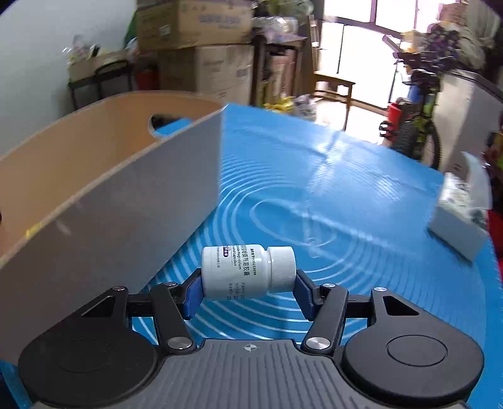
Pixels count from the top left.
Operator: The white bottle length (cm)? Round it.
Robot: 5 centimeters
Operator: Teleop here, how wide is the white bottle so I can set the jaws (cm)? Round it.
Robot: 3 centimeters
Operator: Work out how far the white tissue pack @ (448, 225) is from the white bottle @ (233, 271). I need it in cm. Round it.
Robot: 28 centimeters
